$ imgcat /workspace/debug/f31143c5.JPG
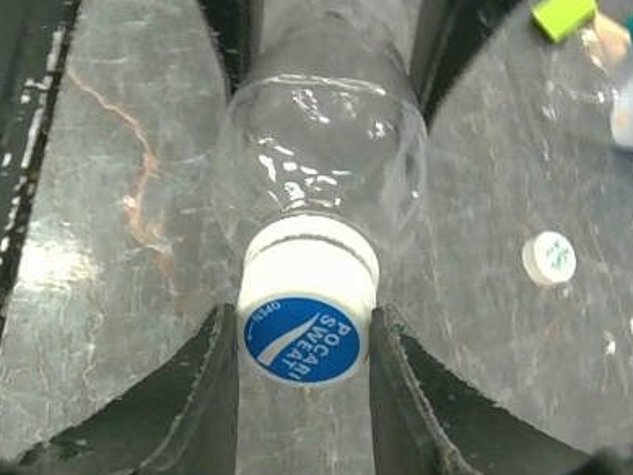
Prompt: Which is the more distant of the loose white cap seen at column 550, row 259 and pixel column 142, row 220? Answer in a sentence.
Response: Between the loose white cap seen at column 550, row 259 and pixel column 142, row 220, the more distant from the lens is the loose white cap seen at column 550, row 259.

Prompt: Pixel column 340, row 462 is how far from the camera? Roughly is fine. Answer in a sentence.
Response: The estimated depth of pixel column 340, row 462 from the camera is 13 in.

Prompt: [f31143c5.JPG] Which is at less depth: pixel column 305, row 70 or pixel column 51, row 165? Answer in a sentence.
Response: Weighing pixel column 305, row 70 against pixel column 51, row 165 for camera distance, the nearer is pixel column 305, row 70.

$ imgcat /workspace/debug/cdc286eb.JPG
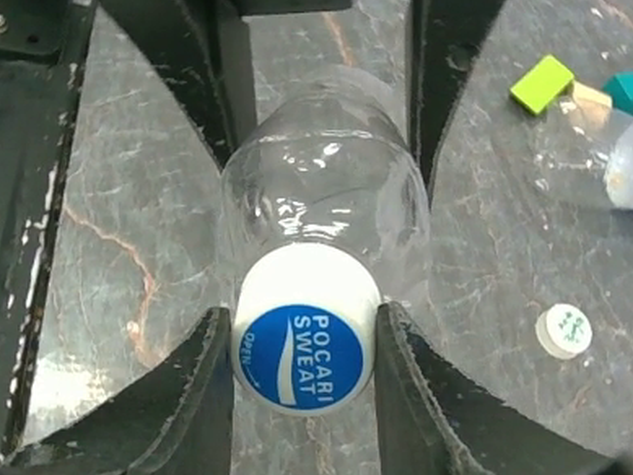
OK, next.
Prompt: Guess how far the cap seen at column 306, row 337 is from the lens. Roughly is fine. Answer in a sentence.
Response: In this image, the depth of the cap seen at column 306, row 337 is roughly 5 in.

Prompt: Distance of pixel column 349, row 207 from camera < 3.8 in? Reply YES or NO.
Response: NO.

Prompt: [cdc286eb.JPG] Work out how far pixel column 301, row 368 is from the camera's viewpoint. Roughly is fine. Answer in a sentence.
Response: The camera sees pixel column 301, row 368 at a depth of 4 in.

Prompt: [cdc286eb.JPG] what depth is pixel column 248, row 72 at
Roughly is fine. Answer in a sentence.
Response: Relative to the camera, pixel column 248, row 72 sits at a depth of 9 in.

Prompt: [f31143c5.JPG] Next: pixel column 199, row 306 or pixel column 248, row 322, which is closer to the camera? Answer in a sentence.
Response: Between pixel column 199, row 306 and pixel column 248, row 322, the one closer to the camera is pixel column 248, row 322.

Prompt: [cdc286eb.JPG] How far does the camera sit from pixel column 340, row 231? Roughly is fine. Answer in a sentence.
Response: Pixel column 340, row 231 is at a depth of 7 in.

